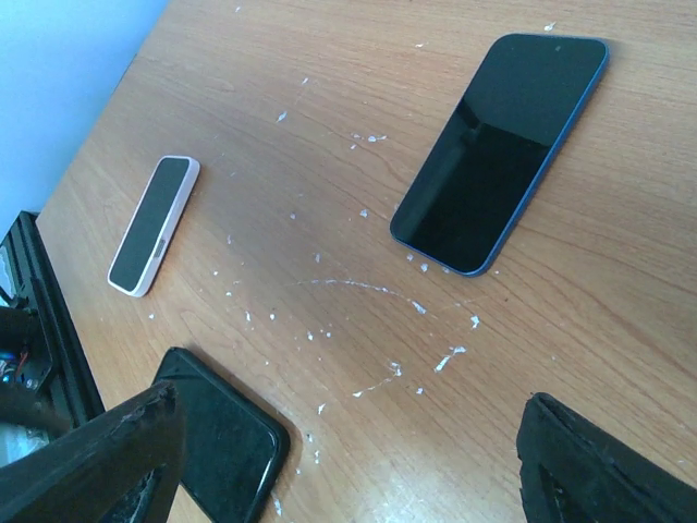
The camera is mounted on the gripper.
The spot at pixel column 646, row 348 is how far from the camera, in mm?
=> 183 millimeters.
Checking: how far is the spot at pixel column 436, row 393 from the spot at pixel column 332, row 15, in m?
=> 0.34 meters.
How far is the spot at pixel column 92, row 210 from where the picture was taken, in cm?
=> 56 centimeters.
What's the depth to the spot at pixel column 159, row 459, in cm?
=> 8 centimeters.
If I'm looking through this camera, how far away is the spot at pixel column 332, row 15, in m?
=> 0.39 meters.
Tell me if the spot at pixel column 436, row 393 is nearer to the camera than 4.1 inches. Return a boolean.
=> False
